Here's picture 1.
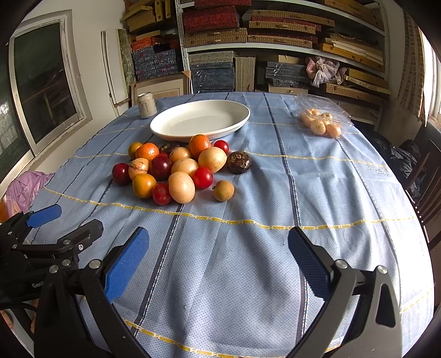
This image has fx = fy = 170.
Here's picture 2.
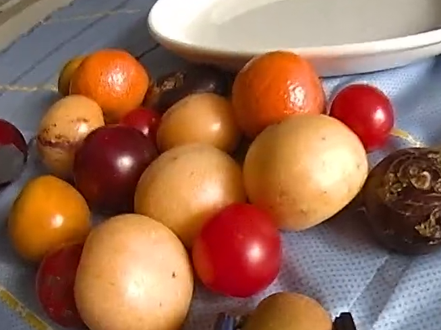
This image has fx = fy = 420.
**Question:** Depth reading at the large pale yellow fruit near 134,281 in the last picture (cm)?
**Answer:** 11.9

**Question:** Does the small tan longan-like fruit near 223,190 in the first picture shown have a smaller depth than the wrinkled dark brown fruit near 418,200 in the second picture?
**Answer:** no

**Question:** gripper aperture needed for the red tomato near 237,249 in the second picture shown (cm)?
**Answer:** 3.1

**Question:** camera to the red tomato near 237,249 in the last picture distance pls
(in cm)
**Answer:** 13.3

